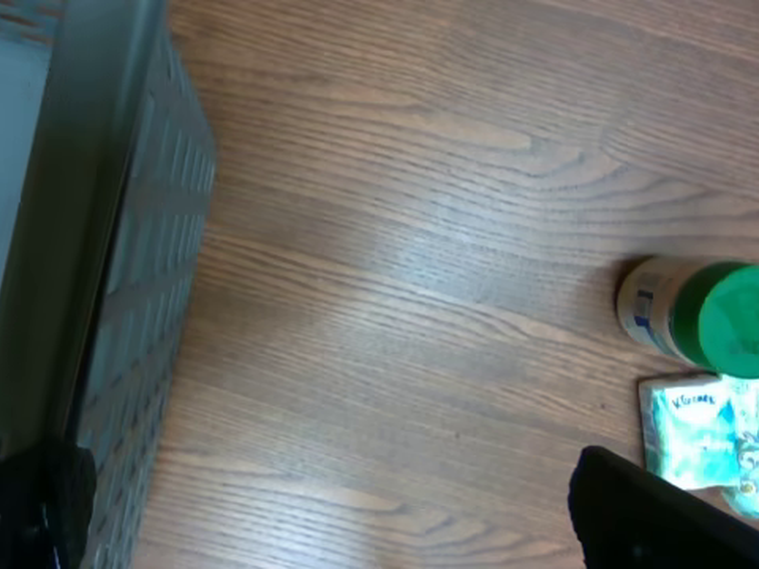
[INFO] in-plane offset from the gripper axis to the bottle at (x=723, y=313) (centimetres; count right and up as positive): +22.3, -6.8
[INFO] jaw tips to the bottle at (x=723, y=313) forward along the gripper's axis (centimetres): 17.9
